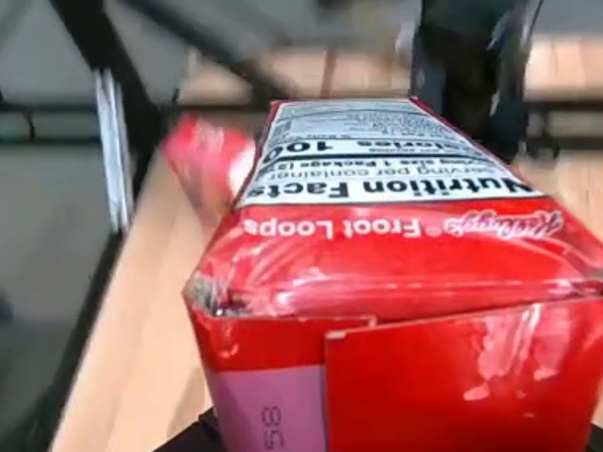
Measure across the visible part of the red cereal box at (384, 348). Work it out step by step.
Actual size ≈ 4.7 cm
Edge pixels: (188, 285), (591, 416)
Size in pixels = √((591 − 188)² + (416 − 285)²) = 424 px
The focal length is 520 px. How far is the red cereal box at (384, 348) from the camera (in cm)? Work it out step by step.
Depth = focal length × actual size / size in pixels = 520 × 4.7 / 424 = 5.8 cm
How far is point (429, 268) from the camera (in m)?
0.055
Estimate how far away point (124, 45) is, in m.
0.507
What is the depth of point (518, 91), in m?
0.515
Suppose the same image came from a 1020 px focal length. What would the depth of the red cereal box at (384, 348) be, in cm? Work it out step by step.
Depth = focal length × actual size / size in pixels = 1020 × 4.7 / 424 = 11.3 cm
